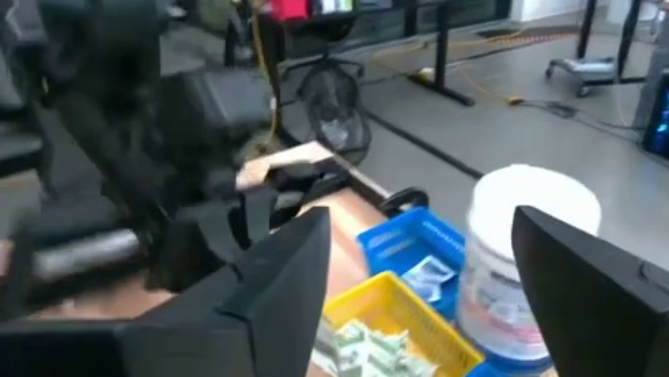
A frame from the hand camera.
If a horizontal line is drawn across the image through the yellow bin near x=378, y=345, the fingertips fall above it.
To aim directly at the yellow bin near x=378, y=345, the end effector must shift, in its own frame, down.
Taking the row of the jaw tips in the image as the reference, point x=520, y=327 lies below it.
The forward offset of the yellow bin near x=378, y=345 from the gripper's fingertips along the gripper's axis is 0.253 m.
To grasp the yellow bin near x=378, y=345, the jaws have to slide left.
